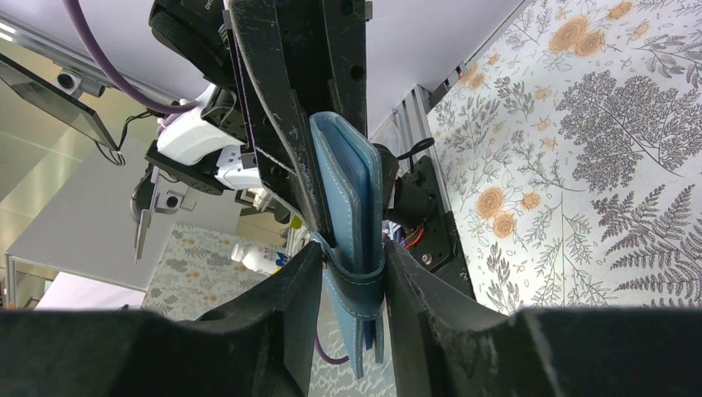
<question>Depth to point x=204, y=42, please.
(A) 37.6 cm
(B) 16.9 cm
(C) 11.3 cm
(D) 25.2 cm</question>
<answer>(D) 25.2 cm</answer>
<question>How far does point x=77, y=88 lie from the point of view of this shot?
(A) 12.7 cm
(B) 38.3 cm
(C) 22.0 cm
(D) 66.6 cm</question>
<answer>(D) 66.6 cm</answer>
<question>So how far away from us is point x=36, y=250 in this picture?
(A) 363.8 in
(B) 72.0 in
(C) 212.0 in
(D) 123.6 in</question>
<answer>(B) 72.0 in</answer>
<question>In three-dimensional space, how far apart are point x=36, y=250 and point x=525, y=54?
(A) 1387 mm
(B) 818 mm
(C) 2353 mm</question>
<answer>(C) 2353 mm</answer>
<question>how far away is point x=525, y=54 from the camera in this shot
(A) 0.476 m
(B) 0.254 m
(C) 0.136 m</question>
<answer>(A) 0.476 m</answer>
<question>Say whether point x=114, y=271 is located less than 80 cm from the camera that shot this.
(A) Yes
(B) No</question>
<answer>(B) No</answer>
